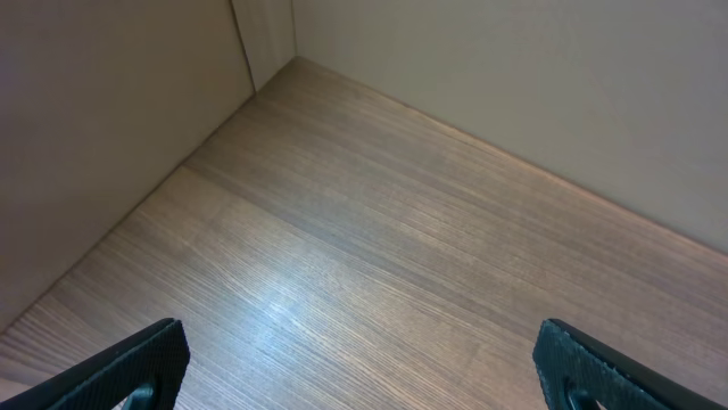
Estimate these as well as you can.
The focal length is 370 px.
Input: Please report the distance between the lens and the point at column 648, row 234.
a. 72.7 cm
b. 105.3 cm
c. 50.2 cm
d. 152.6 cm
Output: c.
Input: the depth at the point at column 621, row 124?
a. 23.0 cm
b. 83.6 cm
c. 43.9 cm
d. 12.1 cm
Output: c.
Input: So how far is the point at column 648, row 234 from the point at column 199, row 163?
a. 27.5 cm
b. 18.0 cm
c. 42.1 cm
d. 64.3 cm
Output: d.
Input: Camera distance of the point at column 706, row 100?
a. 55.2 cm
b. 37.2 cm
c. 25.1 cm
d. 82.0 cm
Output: b.
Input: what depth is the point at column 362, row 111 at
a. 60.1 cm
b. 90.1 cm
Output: a.
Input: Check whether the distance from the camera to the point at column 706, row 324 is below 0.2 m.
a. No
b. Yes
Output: a.
